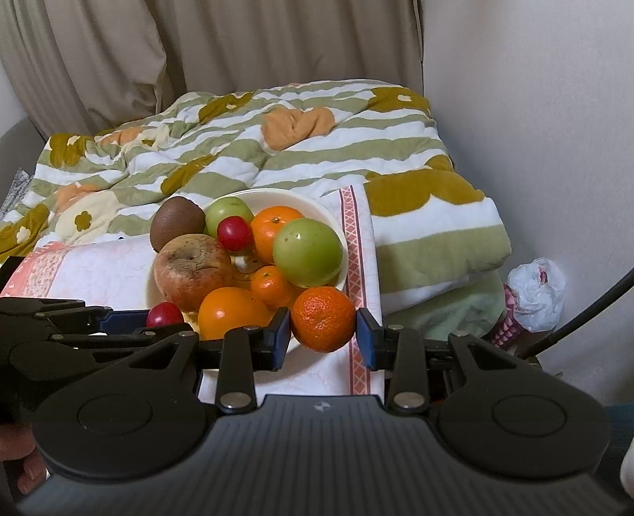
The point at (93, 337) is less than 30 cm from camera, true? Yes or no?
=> yes
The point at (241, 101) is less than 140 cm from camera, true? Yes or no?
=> yes
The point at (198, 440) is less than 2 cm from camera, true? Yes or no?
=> no
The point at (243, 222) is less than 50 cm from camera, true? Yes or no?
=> yes
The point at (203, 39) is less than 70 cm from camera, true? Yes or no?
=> no
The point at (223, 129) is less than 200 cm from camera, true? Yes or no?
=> yes
